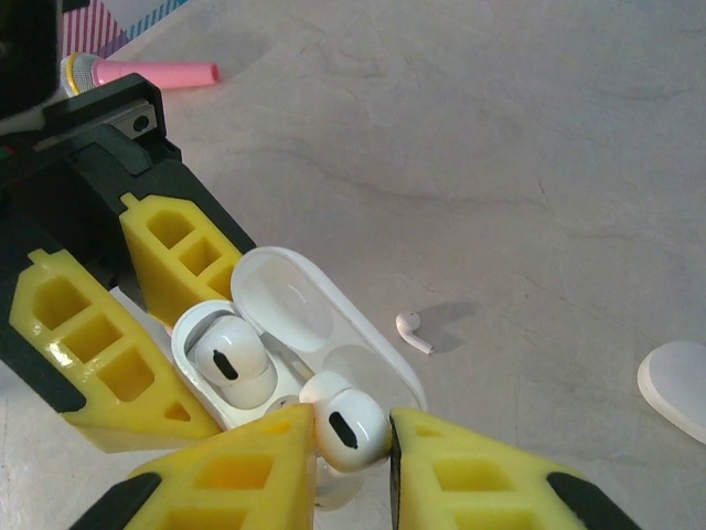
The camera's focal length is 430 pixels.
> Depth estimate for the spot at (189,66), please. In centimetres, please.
Approximately 45.1 cm.
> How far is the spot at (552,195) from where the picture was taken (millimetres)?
Approximately 315 mm.
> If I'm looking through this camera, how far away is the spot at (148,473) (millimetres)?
Approximately 63 mm.
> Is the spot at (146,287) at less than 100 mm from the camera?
Nope.
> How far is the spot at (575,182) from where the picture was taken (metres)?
Approximately 0.316 m.
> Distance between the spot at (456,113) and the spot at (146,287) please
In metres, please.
Approximately 0.314 m.
